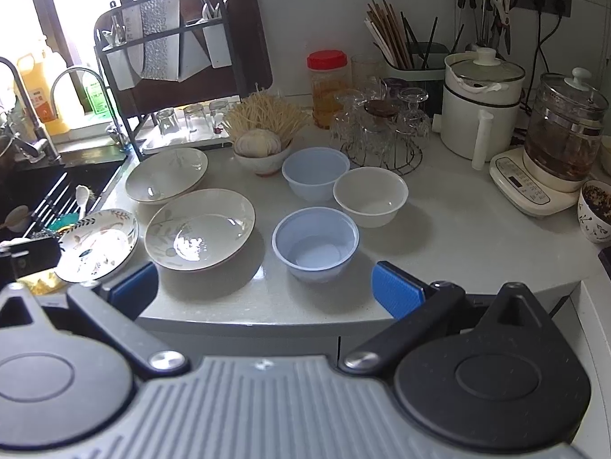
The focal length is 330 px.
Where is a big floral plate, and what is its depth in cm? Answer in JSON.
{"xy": [201, 228], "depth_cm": 56.2}
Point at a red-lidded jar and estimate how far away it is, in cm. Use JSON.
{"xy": [328, 67], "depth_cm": 70.3}
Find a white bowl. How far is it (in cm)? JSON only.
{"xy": [368, 193], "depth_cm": 56.0}
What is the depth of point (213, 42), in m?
0.635
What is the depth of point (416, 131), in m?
0.571
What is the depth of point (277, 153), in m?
0.605
